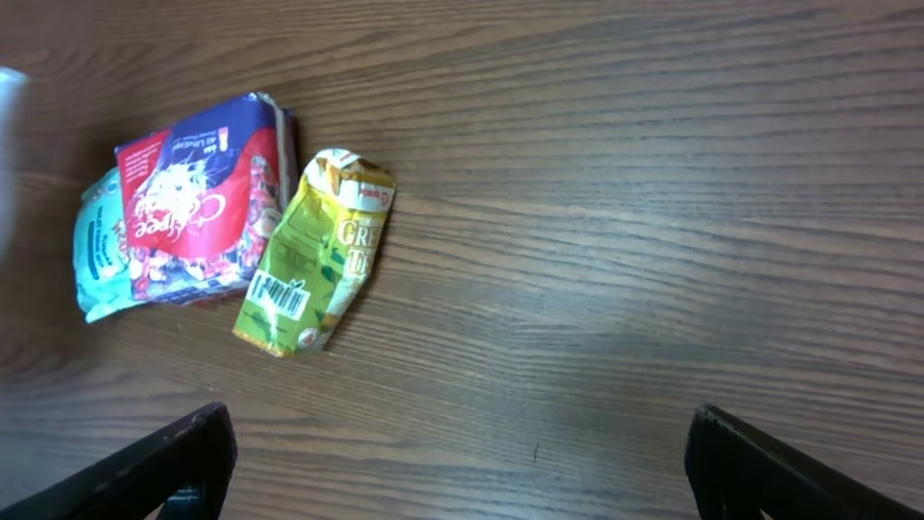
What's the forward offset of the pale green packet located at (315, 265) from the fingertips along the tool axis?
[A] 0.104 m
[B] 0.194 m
[B]
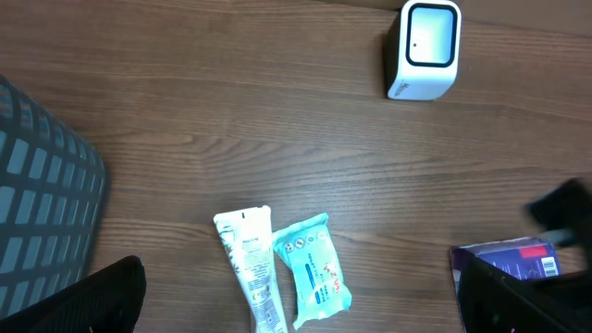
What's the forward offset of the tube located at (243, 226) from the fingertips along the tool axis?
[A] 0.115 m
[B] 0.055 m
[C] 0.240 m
[C]
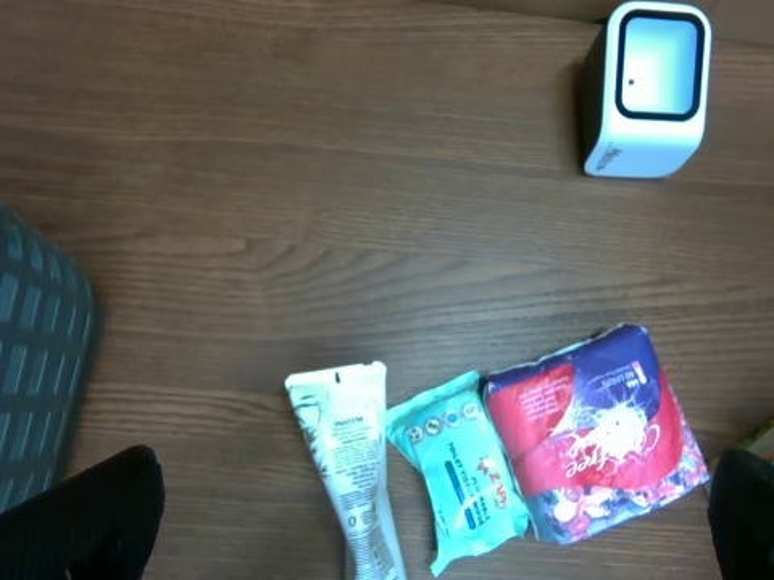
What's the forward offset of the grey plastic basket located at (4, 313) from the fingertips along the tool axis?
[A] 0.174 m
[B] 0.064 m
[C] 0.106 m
[A]
